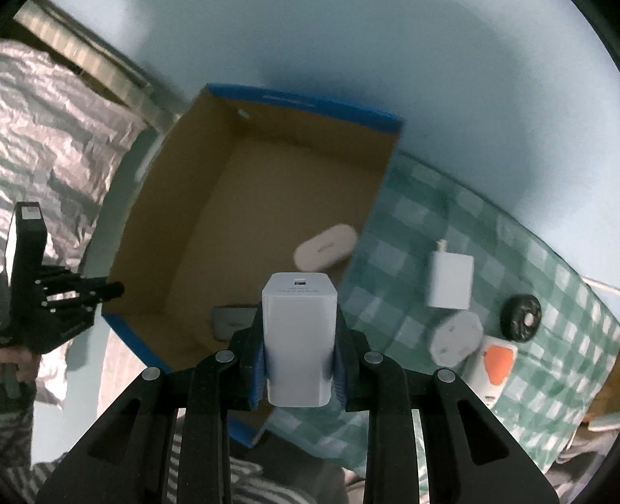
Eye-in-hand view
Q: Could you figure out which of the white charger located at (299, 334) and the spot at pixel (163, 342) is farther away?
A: My answer is the spot at pixel (163, 342).
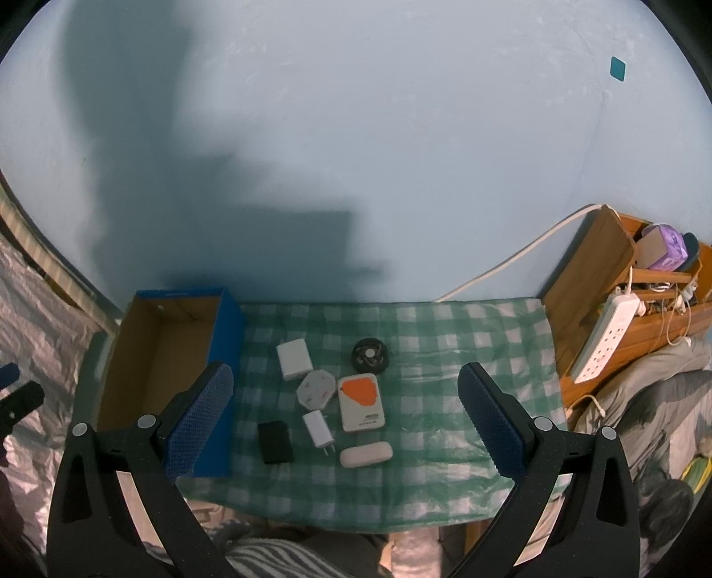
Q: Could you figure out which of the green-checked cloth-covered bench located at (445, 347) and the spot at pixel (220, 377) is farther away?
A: My answer is the green-checked cloth-covered bench located at (445, 347).
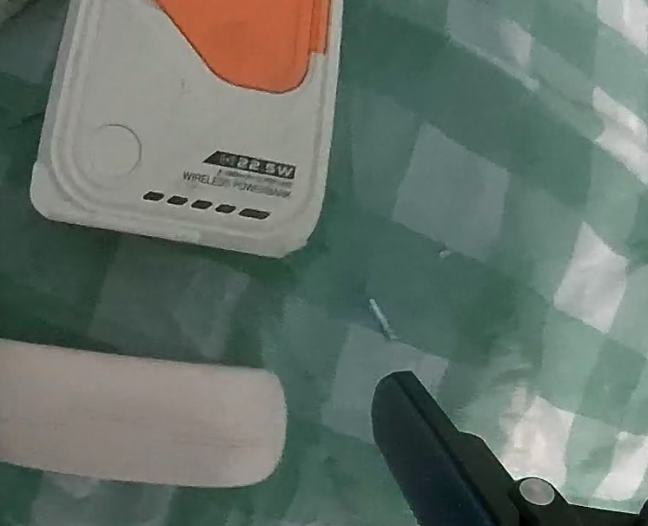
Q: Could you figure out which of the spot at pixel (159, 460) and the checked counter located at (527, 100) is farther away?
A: My answer is the checked counter located at (527, 100).
